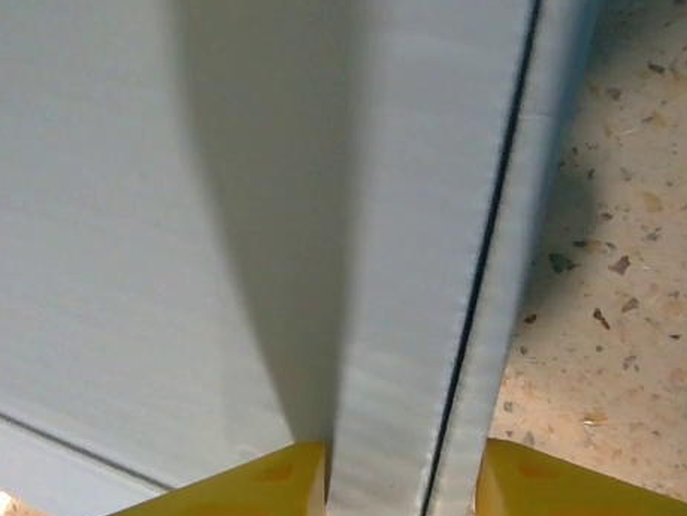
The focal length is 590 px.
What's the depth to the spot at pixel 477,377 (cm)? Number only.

7.8

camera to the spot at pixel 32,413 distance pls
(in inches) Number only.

5.0

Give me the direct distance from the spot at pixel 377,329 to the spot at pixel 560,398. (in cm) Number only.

4.6

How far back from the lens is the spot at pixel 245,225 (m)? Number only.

0.088

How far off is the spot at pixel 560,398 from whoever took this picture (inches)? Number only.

4.1

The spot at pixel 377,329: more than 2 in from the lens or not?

yes

